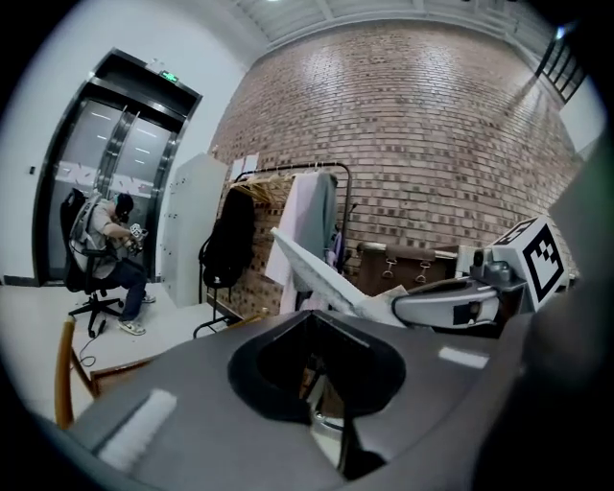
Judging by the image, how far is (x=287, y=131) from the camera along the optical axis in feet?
4.156

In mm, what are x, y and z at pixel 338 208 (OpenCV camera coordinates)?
(218, -234, 1013)

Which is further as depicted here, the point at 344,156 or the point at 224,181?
the point at 224,181

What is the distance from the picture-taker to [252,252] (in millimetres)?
1338

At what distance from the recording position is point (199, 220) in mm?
1444

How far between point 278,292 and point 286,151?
1.300 meters

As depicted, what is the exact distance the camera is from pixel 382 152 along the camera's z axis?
0.887 meters

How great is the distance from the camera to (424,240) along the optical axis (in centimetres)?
75.9

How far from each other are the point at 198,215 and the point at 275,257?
4.660ft

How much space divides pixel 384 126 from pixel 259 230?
1392mm

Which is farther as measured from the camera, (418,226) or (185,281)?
(185,281)

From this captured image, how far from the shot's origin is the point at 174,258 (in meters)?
1.334

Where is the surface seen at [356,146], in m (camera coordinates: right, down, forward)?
(0.375, -0.733, 0.969)

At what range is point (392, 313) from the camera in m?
0.132

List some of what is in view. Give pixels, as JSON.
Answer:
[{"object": "slipper", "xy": [316, 269]}]

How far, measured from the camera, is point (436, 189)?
727 mm

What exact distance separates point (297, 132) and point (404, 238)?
1.310m

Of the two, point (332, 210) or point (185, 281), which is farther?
point (185, 281)
